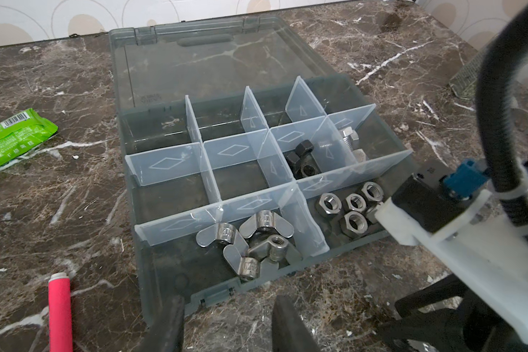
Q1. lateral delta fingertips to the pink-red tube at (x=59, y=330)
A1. Left 13.2 centimeters

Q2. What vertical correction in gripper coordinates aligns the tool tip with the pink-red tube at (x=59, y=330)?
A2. Down 10.3 centimeters

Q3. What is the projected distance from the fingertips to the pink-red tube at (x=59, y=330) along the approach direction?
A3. 5.9 centimeters

